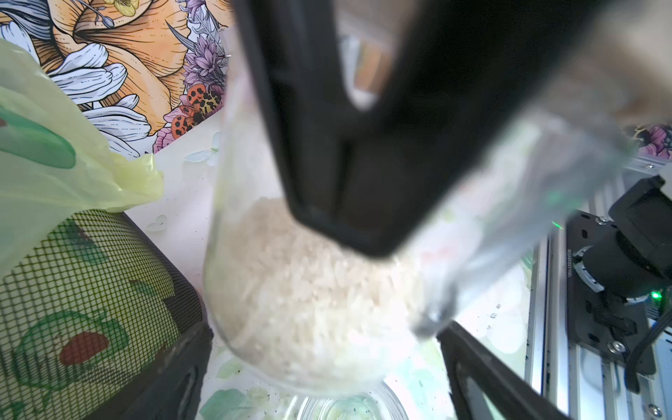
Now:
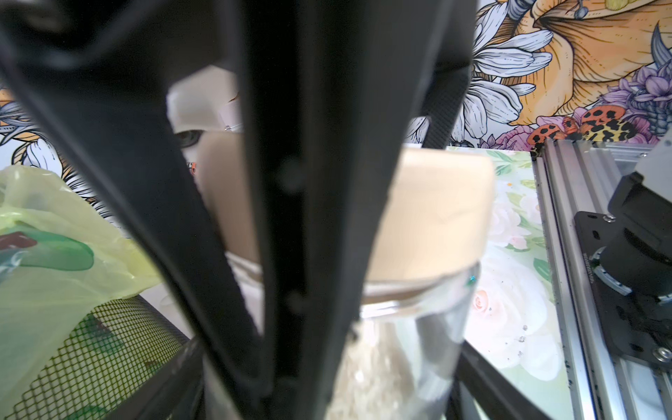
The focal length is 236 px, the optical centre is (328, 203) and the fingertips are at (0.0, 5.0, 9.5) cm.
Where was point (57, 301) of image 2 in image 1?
[32, 197]
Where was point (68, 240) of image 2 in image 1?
[45, 131]
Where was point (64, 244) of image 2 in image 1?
[40, 134]
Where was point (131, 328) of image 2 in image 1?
[115, 243]
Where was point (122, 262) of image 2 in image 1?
[108, 171]
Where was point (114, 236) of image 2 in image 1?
[99, 142]
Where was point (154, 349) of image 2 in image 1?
[139, 268]
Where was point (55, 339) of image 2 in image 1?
[31, 237]
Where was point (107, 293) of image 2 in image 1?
[90, 200]
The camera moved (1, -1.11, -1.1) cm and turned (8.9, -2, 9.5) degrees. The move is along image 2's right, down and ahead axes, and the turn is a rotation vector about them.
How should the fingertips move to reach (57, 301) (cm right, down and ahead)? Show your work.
Match in image 1: (32, 197)
Lens distortion: small, but non-square pixels can throw off triangulation
Depth ~ 11.9 cm
Right of the camera ~ -13.7 cm
Down from the camera ~ 4.7 cm
From the fingertips = (right, down, depth) - fingertips = (-13.7, 4.7, 11.9) - (0.0, 5.0, 9.5) = (-13.7, -0.3, 2.4) cm
Between the fingers? no
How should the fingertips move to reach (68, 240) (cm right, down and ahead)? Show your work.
Match in image 1: (45, 131)
Lens distortion: small, but non-square pixels can throw off triangulation
Depth ~ 12.7 cm
Right of the camera = (x - centre x) * depth / focal length = (68 - 328) * 12.7 / 236 = -14.0 cm
Down from the camera = (y - centre y) * depth / focal length = (240 - 203) * 12.7 / 236 = 2.0 cm
From the fingertips = (right, down, depth) - fingertips = (-14.0, 2.0, 12.7) - (0.0, 5.0, 9.5) = (-14.0, -3.0, 3.2) cm
Between the fingers? no
